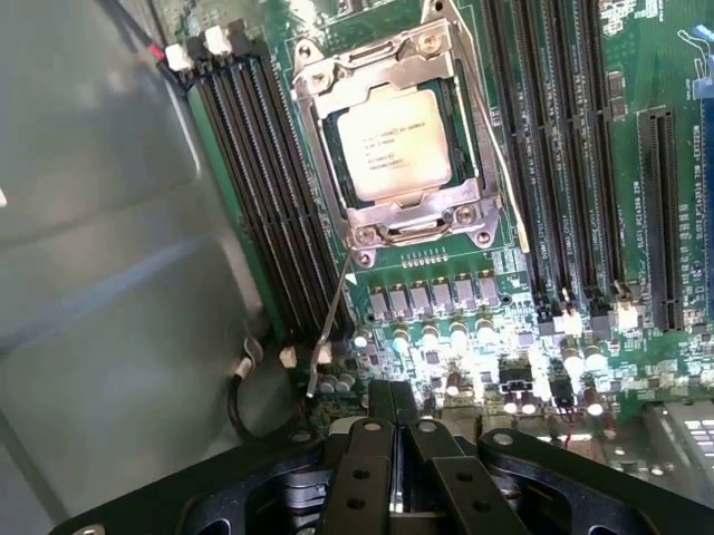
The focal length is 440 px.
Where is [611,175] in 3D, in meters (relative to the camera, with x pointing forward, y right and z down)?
(0.171, 0.100, -0.038)

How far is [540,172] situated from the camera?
0.177 metres

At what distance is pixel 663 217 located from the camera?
169 millimetres

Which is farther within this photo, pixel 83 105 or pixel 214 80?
pixel 214 80

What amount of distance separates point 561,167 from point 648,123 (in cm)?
3.2

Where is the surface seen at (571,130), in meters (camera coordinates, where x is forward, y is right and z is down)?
(0.169, 0.083, -0.055)

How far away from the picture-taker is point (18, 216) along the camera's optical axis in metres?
0.128

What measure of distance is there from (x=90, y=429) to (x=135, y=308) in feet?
0.148

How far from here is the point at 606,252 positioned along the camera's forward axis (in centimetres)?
18.1

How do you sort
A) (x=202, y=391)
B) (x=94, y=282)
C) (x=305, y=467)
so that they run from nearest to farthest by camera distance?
(x=305, y=467)
(x=94, y=282)
(x=202, y=391)

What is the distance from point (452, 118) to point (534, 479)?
0.446 feet

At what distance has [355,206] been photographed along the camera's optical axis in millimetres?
203

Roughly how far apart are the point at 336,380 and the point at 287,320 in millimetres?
44

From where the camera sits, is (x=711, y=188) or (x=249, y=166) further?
(x=249, y=166)

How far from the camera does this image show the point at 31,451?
123 millimetres

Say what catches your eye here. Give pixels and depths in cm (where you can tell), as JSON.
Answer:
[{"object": "green motherboard", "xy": [446, 268], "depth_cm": 20.6}, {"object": "thin wire lever", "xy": [324, 337]}, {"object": "grey case wall", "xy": [89, 223], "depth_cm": 15.1}, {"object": "cpu", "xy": [393, 143], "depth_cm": 18.3}]

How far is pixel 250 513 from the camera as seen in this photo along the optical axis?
0.090 meters

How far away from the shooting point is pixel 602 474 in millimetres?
86
